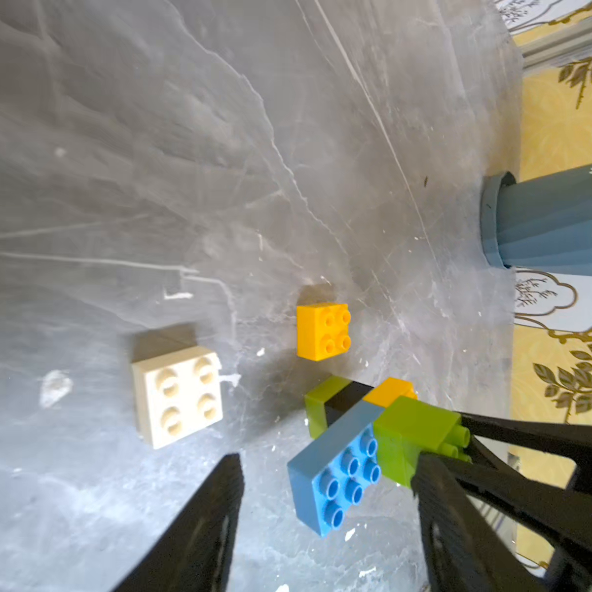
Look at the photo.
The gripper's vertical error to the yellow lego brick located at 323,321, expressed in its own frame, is 2.1cm down.
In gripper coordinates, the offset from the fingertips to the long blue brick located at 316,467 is 0.3cm to the left, 5.6cm down and 4.4cm forward.
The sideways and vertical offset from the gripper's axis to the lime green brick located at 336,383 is 0.9cm to the right and 7.5cm down.
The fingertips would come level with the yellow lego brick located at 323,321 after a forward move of 11.2cm.
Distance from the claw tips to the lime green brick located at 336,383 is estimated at 14.2cm.
